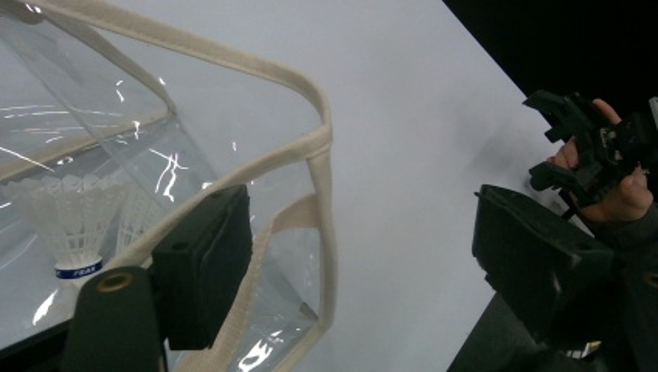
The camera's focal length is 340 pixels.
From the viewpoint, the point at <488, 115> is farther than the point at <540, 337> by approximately 440 millimeters.
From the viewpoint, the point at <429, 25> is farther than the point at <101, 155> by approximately 262 millimeters.
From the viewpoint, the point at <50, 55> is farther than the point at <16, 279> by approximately 58 millimeters.
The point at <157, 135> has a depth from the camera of 302 millimeters.
